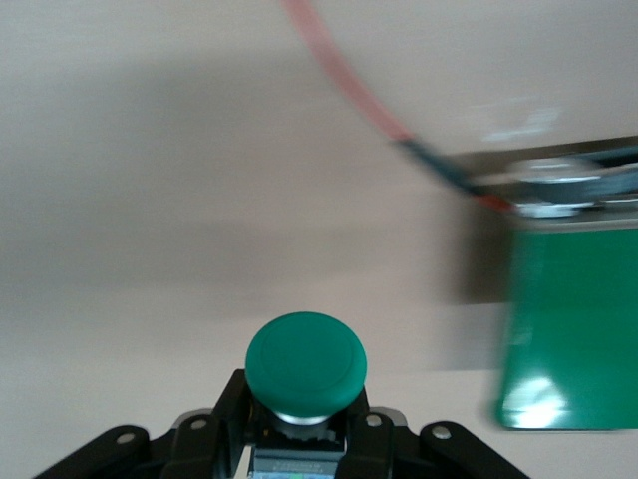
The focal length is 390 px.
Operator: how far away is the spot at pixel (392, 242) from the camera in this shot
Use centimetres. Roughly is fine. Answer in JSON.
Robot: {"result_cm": 27}
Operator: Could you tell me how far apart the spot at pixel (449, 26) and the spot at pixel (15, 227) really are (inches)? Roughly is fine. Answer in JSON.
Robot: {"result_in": 12}
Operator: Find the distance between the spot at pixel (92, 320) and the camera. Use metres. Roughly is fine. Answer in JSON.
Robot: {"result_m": 0.32}
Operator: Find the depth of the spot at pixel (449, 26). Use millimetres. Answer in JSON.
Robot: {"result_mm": 198}
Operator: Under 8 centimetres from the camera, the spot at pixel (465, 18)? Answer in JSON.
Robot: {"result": false}
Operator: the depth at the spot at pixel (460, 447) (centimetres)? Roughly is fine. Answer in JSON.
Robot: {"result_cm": 10}
